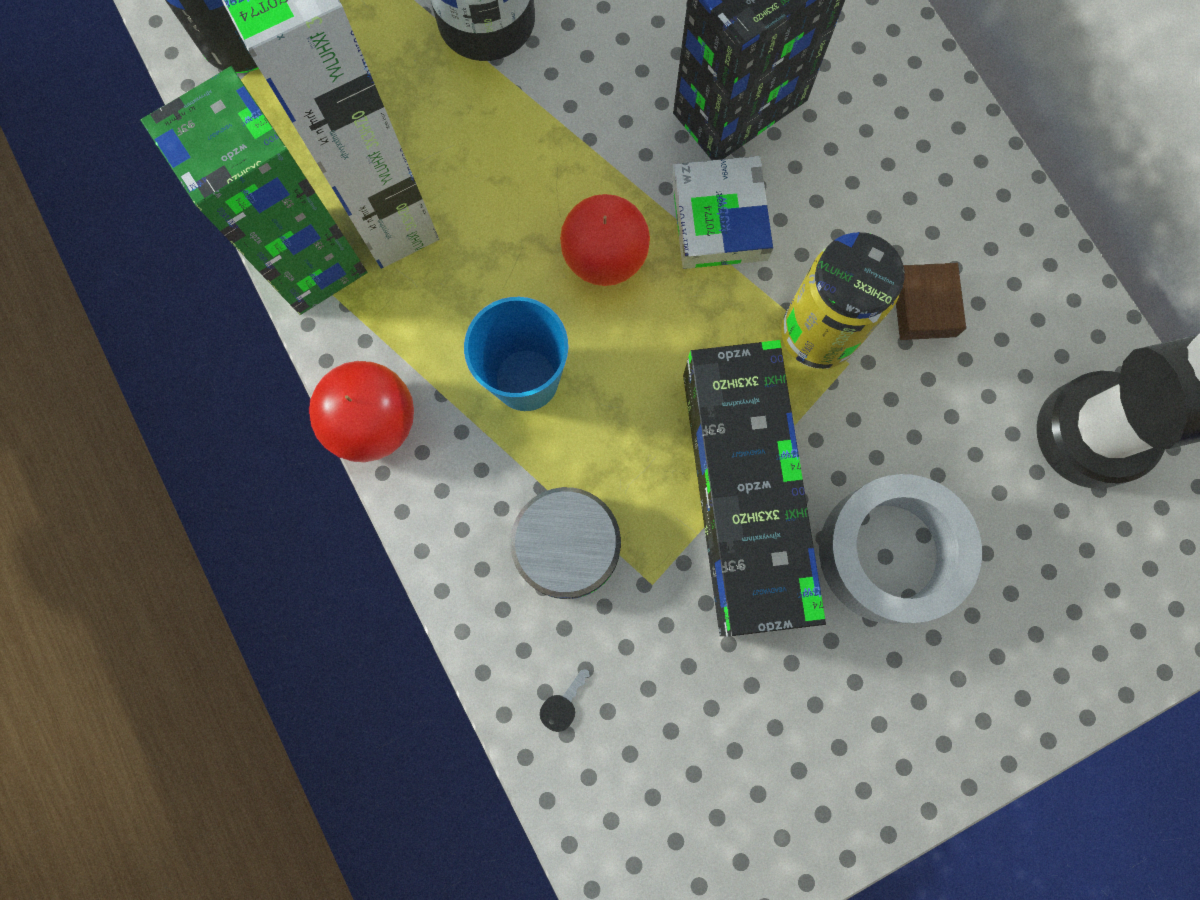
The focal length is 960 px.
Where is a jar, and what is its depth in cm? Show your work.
Location: (842, 299)
Edges: (808, 271), (874, 328)
Size in pixels = √((874 − 808)² + (328 − 271)²) = 87 px
Real size ≈ 6.1 cm
Depth = focal length × real size / size in pixels = 960 × 6.1 / 87 = 67.3 cm
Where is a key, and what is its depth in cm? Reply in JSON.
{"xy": [562, 706], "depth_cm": 73.9}
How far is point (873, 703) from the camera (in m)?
0.742
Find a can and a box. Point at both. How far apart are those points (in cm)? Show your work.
Can: at (565, 543), depth ≈ 73.2 cm
Box: at (751, 490), depth ≈ 70.2 cm
Offset in the image plane ≈ 14.3 cm
Depth offset = 73.2 − 70.2 = 3.0 cm
Distance = √(offset in the image plane² + depth offset²) = √(14.3² + 3.0²) = 14.6 cm
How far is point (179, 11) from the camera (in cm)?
76.6
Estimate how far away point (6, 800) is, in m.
0.729
